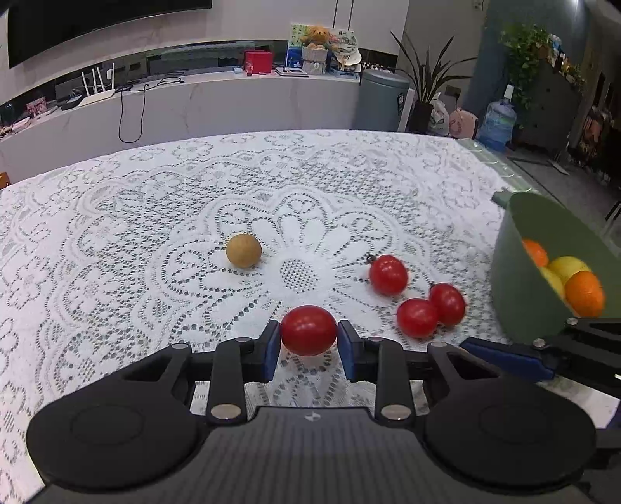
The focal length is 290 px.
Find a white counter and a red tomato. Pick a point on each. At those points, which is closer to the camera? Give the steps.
White counter: at (194, 105), depth ≈ 118.1 cm
Red tomato: at (309, 330), depth ≈ 14.4 cm
Comparison: 14.4 < 118.1
Answer: red tomato
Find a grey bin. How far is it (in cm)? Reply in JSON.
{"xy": [382, 99], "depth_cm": 125.2}
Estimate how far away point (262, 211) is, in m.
0.281
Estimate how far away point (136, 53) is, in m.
1.026
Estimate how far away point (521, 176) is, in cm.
48.3
